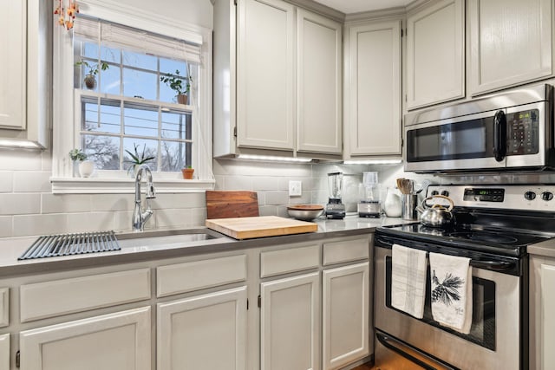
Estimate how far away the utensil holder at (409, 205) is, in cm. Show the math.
Edge pixels: (409, 193), (409, 220)
Actual size ≈ 19.8 cm
Apparent size = 220 − 193 = 27 px
Focal length ≈ 310 px
Distance = focal length × actual size ÷ apparent size = 310 × 19.8 ÷ 27 = 227.3 cm
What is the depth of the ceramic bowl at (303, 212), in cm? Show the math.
Edge pixels: (286, 210), (323, 210)
Actual size ≈ 26.1 cm
Apparent size = 323 − 286 = 37 px
Distance = focal length × actual size ÷ apparent size = 310 × 26.1 ÷ 37 = 218.7 cm
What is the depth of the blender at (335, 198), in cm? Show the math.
Edge pixels: (335, 172), (335, 219)
Actual size ≈ 35.9 cm
Apparent size = 219 − 172 = 47 px
Distance = focal length × actual size ÷ apparent size = 310 × 35.9 ÷ 47 = 236.8 cm
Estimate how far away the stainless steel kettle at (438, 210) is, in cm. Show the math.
Edge pixels: (419, 211), (452, 211)
Actual size ≈ 20.1 cm
Apparent size = 452 − 419 = 33 px
Distance = focal length × actual size ÷ apparent size = 310 × 20.1 ÷ 33 = 188.8 cm
